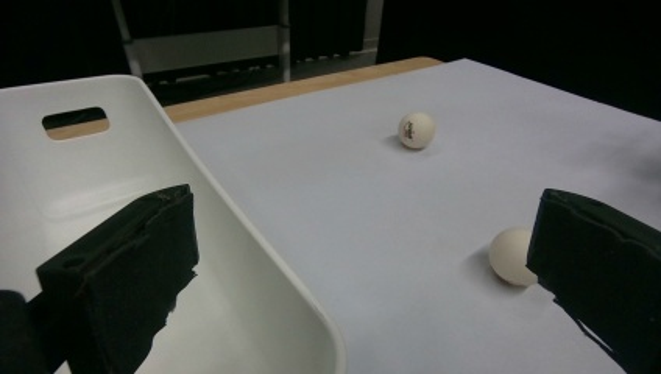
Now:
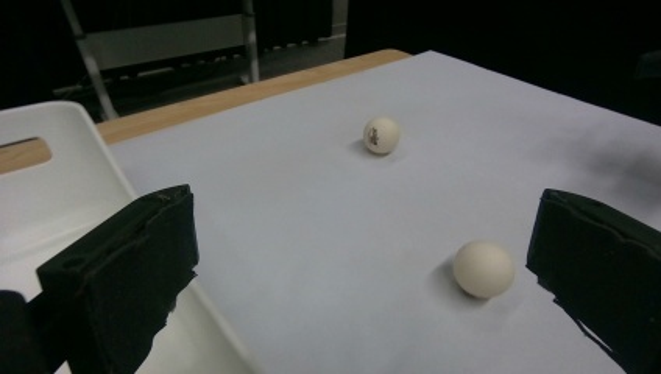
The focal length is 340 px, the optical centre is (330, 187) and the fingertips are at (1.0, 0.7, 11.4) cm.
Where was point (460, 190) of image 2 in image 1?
[495, 186]
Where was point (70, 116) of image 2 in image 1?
[133, 89]
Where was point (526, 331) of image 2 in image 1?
[565, 322]
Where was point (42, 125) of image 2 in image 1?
[103, 96]
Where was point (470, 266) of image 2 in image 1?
[506, 253]
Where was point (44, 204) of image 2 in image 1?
[99, 171]
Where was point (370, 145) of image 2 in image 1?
[405, 140]
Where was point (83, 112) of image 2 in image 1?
[145, 87]
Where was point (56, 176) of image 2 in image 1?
[115, 145]
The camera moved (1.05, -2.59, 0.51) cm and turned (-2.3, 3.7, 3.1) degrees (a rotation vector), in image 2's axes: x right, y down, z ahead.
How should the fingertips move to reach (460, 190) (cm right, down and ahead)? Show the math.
Same point in image 1: (495, 186)
Lens distortion: small
With the camera's turn undone = (495, 186) rotated by (2.3, -3.7, -3.1) degrees = (468, 164)
Parallax in y = 164 - 190 = -26 px
Pixels from centre = 164 - 187 = -23 px
Depth = (focal length * move down - pixels from centre * move ahead) / parallax = (340 * (-2.59) - (-23) * 0.51) / (-26) = (-880.6 - (-11.73)) / (-26) = -868.87 / (-26) = 33.4 cm
Right of the camera = (x - centre x) * depth / focal length = (460 - 330) * 33.4 / 340 = 12.8 cm
Down from the camera = (y - centre y) * depth / focal length = (190 - 187) * 33.4 / 340 = 0.3 cm
Offset = (right, down, depth) - fingertips = (12.8, 0.3, 33.4) - (1.0, 0.7, 11.4) = (11.8, -0.4, 22.0) cm
If I closed now, would that point be between the fingertips? no
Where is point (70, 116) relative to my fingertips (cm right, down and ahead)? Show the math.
Same point in image 1: (133, 89)
Lens distortion: small
With the camera's turn undone = (133, 89) rotated by (2.3, -3.7, -3.1) degrees = (94, 82)
Parallax in y = 82 - 116 = -34 px
Pixels from centre = 82 - 187 = -105 px
Depth = (focal length * move down - pixels from centre * move ahead) / parallax = (340 * (-2.59) - (-105) * 0.51) / (-34) = (-880.6 - (-53.55)) / (-34) = -827.05 / (-34) = 24.3 cm
Right of the camera ~ -18.8 cm
Down from the camera ~ -5.2 cm
Offset = (right, down, depth) - fingertips = (-18.8, -5.2, 24.3) - (1.0, 0.7, 11.4) = (-19.8, -5.9, 12.9) cm
If I closed now, would that point be between the fingertips? no
